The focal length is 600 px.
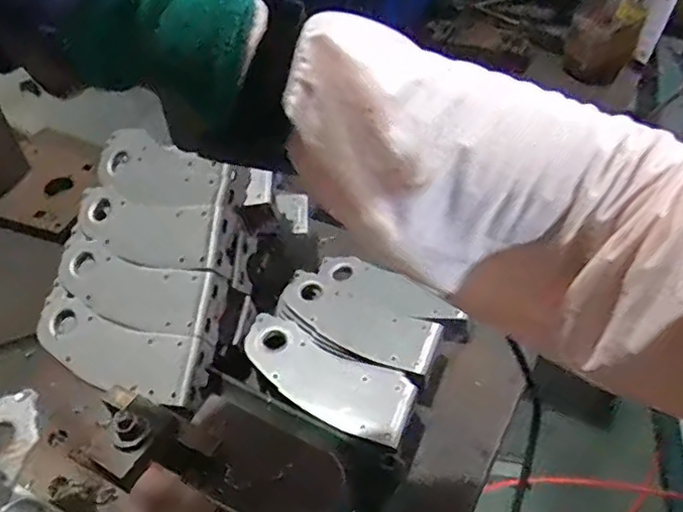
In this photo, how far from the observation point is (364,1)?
3.433 feet

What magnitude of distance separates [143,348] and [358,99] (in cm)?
34.2

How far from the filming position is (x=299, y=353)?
0.56 metres

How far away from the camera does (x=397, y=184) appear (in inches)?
11.03

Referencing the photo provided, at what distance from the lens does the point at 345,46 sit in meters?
0.27

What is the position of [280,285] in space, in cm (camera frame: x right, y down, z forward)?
(-6.7, 3.3, 66.0)

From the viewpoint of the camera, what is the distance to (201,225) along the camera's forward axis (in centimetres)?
55.0

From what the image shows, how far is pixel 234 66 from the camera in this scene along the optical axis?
260 millimetres

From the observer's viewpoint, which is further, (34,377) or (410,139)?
(34,377)

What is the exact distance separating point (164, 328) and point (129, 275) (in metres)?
0.07

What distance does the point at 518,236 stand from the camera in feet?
0.97

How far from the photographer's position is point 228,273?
55.4 centimetres

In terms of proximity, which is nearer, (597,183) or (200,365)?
(597,183)

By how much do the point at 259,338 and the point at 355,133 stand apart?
343mm

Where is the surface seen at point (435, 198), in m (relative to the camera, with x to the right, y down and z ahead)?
(0.043, -0.026, 0.282)

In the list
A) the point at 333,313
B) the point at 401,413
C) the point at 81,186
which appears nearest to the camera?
the point at 401,413

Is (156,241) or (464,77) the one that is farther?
(156,241)

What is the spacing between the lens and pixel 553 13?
1062 mm

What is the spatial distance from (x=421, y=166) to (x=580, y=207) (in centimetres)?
7.2

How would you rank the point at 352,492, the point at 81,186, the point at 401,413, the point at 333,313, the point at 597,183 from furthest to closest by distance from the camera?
the point at 81,186 → the point at 333,313 → the point at 401,413 → the point at 352,492 → the point at 597,183

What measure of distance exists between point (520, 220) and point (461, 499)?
29.2 centimetres

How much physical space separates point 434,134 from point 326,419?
0.32m

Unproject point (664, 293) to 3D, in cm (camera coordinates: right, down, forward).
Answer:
(13.1, 1.6, 25.3)
